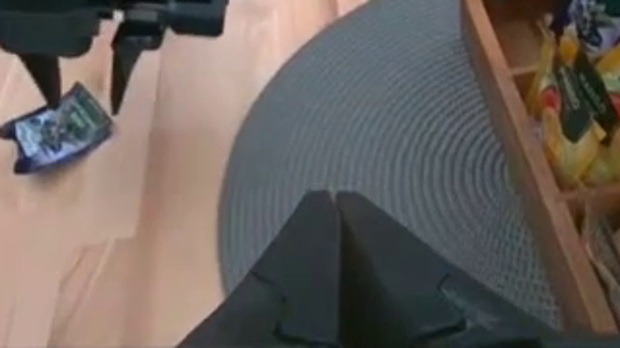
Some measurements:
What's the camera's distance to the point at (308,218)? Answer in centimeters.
9.3 cm, roughly.
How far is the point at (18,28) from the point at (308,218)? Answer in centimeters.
Just about 26.9 cm.
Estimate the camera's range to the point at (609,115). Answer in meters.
Roughly 0.271 m from the viewpoint.
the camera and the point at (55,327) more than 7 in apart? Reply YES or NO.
YES
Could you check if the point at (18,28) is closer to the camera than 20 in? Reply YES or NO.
YES
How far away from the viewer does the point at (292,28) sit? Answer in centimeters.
It's about 45.8 cm away.
